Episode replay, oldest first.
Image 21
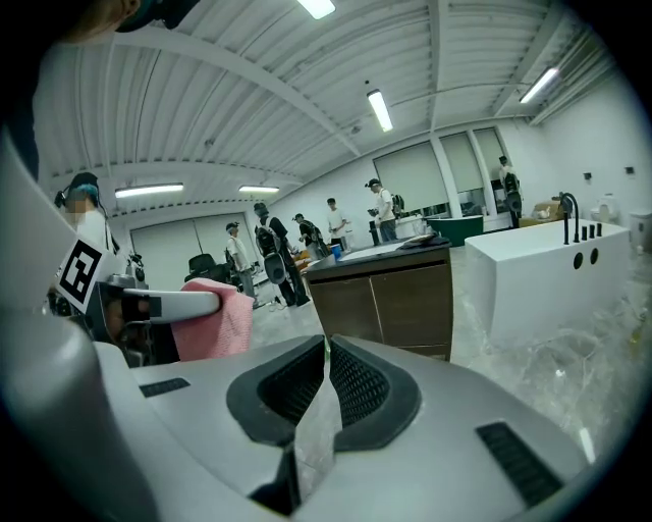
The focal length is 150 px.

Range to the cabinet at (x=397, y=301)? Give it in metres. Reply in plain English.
It's about 0.73 m away.

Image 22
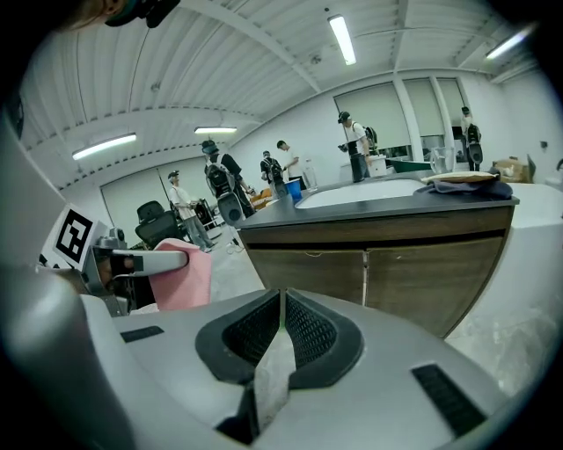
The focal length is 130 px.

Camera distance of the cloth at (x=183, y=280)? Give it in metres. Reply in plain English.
Approximately 0.16 m.

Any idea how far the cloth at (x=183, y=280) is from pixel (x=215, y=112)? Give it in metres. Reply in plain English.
~3.69 m

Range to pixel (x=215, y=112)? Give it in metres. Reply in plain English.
It's roughly 2.31 m from the lens.

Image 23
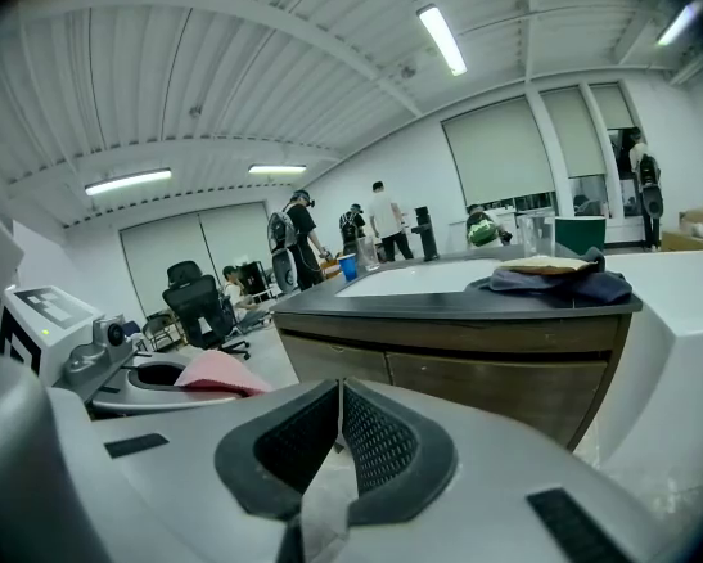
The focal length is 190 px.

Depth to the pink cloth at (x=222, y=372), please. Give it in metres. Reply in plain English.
0.11 m from the camera.

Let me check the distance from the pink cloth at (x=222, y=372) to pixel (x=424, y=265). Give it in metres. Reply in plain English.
roughly 0.60 m

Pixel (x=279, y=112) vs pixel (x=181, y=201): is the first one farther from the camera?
No.

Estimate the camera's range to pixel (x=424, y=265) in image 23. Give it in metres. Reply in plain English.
0.61 m from the camera.

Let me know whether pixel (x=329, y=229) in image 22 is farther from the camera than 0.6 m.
No.

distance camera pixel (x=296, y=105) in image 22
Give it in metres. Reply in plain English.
2.82 m or so.

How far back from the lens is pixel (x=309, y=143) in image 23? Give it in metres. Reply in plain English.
It's roughly 3.17 m from the lens.

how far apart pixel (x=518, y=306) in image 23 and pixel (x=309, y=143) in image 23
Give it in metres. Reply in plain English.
Somewhere around 4.09 m.

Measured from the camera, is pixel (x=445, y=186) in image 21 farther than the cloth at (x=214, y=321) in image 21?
Yes.

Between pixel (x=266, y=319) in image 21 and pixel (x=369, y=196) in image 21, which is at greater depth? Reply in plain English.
Pixel (x=369, y=196) in image 21 is the more distant one.

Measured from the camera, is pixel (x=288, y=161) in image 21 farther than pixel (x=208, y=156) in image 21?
Yes.

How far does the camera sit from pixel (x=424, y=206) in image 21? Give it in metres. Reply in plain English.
Approximately 3.38 m.

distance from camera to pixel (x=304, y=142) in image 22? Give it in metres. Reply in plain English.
Roughly 3.26 m.

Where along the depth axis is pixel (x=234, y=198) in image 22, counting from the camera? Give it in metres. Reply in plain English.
Close to 1.66 m.

